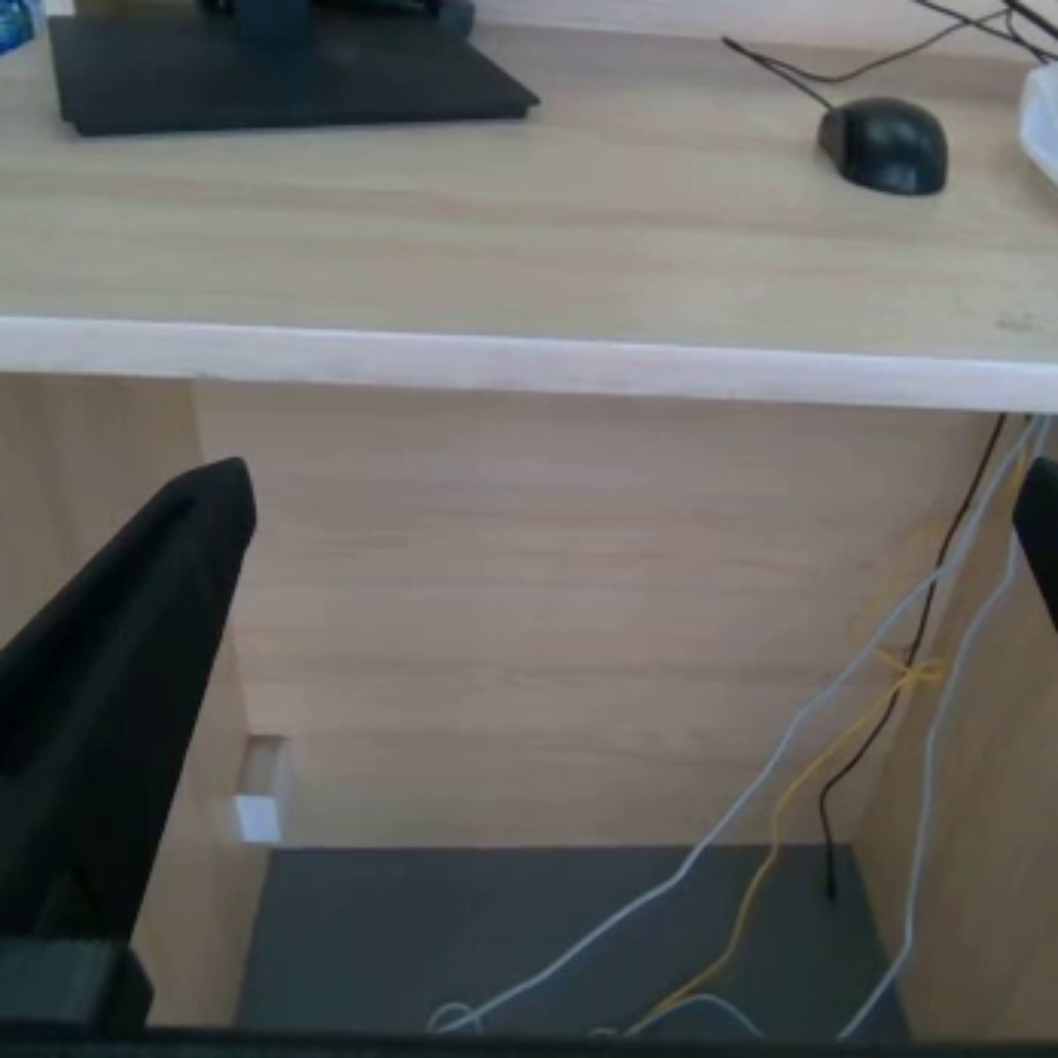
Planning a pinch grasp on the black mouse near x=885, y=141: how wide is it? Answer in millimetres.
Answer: about 59 mm
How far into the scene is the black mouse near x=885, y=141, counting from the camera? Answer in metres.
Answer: about 0.461 m
